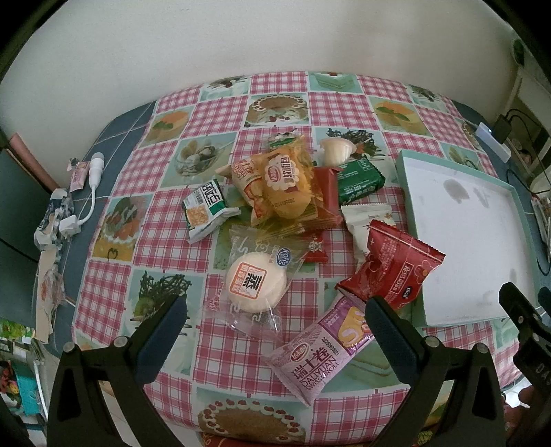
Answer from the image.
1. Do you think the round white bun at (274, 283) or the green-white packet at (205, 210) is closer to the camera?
the round white bun
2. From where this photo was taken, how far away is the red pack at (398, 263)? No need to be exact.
0.14 m
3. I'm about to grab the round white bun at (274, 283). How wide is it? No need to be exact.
0.05 m
